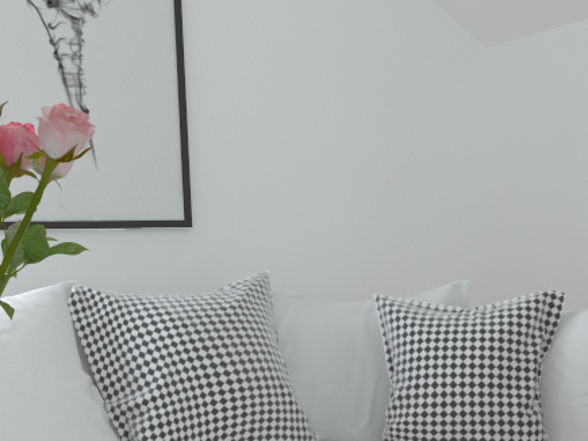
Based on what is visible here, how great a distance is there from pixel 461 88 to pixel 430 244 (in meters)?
0.53

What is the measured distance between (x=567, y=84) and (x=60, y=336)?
1.85 metres

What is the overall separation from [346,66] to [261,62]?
12.0 inches

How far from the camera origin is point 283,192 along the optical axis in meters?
3.46

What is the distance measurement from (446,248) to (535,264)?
29cm

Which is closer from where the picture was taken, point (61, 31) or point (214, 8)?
point (61, 31)

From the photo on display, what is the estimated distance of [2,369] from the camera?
2.43m

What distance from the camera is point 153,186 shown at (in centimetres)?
322

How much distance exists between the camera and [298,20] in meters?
3.55

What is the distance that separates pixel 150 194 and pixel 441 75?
113 centimetres

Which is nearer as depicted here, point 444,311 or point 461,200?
point 444,311

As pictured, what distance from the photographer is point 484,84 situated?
395 cm

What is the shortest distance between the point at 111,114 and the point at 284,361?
2.80 ft

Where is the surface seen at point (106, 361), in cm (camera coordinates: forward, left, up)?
(264, 41, -31)

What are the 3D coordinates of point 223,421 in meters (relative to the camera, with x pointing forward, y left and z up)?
(2.58, 0.15, -0.43)

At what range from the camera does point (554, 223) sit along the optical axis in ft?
12.2

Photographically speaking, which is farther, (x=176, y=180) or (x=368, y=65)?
(x=368, y=65)

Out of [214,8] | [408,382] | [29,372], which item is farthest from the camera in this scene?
[214,8]

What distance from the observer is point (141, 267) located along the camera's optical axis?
319 centimetres

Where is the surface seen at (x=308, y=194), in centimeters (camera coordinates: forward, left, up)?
(351, -4, 8)

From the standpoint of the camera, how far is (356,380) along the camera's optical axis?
9.44ft

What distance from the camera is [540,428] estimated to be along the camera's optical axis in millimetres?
2654

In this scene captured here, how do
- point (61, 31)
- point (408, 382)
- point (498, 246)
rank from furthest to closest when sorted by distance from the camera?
point (498, 246) → point (61, 31) → point (408, 382)
